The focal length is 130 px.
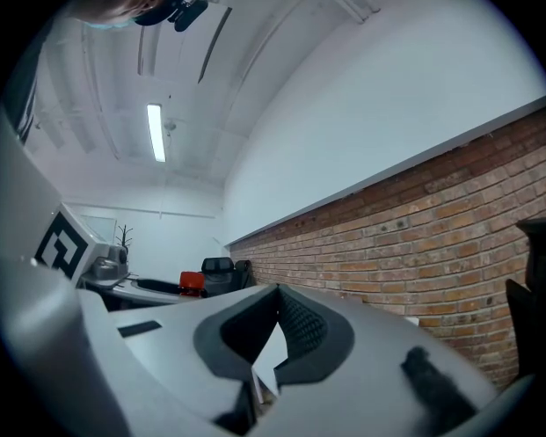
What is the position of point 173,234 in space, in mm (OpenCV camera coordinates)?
(-2227, 349, 2588)

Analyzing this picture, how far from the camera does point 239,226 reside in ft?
6.555

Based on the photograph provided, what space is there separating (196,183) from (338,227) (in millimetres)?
3546

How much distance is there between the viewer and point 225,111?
166.6 centimetres

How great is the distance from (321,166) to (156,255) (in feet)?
11.044

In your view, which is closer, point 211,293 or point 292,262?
point 292,262

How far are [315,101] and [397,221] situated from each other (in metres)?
1.030

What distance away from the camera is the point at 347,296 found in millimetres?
653

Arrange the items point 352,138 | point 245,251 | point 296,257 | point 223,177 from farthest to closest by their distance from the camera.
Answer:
point 223,177 → point 245,251 → point 296,257 → point 352,138

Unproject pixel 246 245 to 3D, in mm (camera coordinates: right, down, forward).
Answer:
(-421, 434, 2074)

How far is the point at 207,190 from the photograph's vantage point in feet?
10.790

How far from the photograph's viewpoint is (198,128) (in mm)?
1889

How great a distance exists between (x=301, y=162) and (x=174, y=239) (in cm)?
304.0

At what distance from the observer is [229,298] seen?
71mm

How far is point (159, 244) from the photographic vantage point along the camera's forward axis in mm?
2365

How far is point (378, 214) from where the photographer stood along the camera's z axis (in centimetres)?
57.3

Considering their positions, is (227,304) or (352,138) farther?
(352,138)

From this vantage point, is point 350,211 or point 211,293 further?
point 211,293

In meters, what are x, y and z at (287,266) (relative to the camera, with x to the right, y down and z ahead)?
(0.134, 0.439, 1.157)

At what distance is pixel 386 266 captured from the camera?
506 mm

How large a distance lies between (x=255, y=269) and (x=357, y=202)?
149.3 cm

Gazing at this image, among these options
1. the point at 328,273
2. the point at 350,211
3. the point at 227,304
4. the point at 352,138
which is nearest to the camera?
the point at 227,304

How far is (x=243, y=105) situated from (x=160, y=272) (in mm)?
3470
